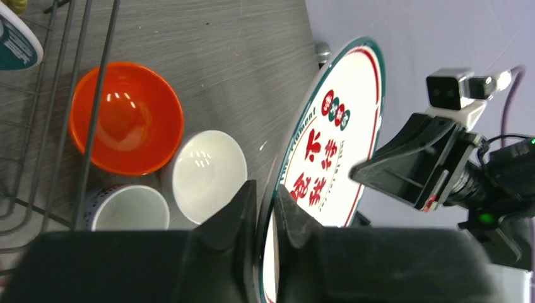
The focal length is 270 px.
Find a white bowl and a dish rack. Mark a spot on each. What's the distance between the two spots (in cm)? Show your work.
White bowl: pixel (205, 172), depth ≈ 35.7 cm
Dish rack: pixel (24, 127), depth ≈ 24.5 cm
Offset in the image plane ≈ 14.7 cm
Depth offset = 35.7 - 24.5 = 11.2 cm
Straight-line distance = √(offset in the image plane² + depth offset²) = √(14.7² + 11.2²) = 18.5 cm
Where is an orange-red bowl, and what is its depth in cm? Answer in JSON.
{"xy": [140, 124], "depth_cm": 30.2}
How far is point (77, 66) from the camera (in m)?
0.212
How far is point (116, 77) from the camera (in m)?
0.266
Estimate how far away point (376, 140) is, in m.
0.274
